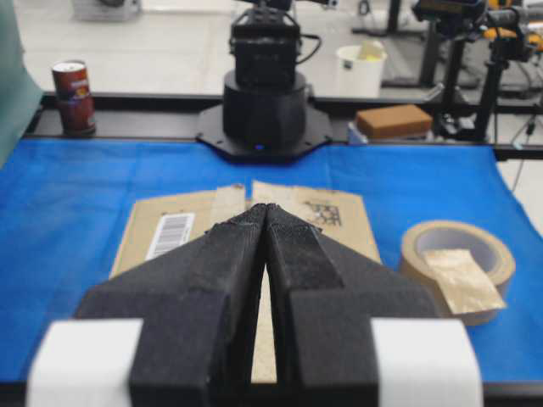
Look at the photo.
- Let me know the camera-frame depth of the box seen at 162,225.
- 17.7 inches.
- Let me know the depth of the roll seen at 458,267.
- 19.3 inches.
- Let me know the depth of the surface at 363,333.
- 2.6 inches.
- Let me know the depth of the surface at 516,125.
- 34.5 inches.
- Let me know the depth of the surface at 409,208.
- 25.6 inches.
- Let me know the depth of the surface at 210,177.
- 28.0 inches.
